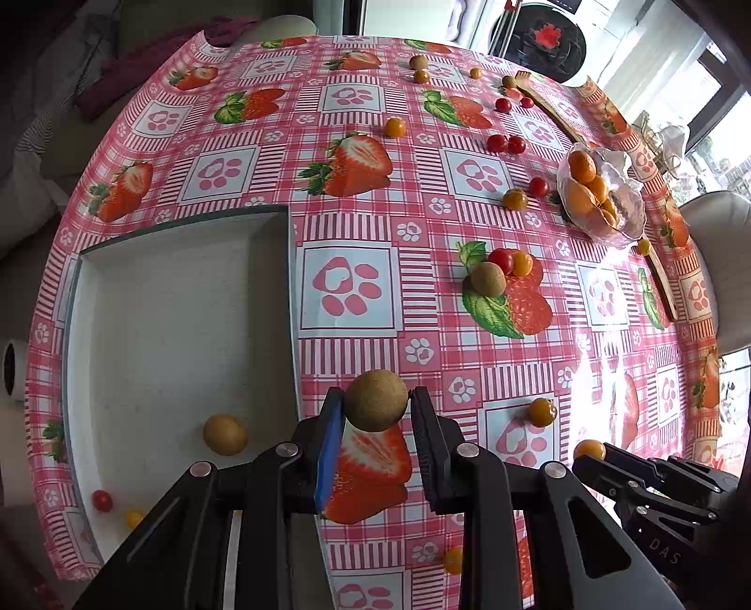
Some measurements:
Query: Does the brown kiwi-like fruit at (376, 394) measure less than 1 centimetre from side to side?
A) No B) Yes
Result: A
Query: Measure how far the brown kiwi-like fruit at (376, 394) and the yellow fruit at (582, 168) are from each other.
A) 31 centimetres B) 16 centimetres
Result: A
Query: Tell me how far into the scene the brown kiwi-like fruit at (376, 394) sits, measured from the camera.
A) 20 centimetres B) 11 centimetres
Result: B
